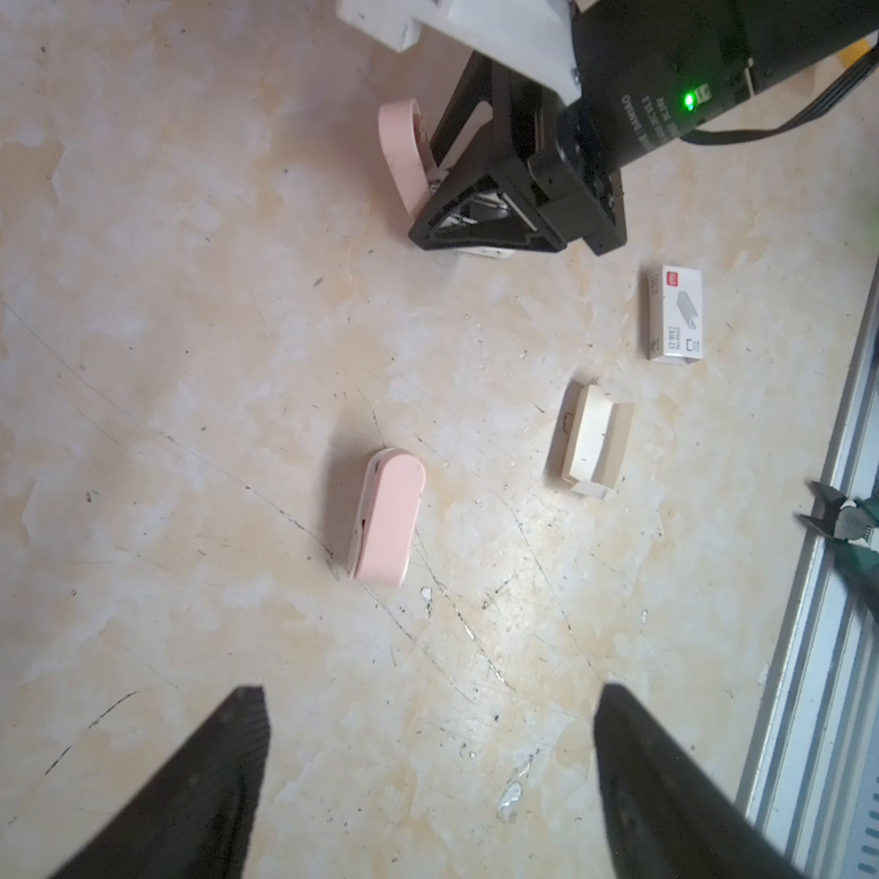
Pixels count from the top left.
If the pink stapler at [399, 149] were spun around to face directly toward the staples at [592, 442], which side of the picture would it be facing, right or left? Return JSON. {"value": "right"}
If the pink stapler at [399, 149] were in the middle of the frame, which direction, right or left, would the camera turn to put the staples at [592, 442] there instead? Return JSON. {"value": "right"}
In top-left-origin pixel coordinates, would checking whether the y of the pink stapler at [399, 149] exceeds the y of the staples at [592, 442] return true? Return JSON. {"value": "no"}
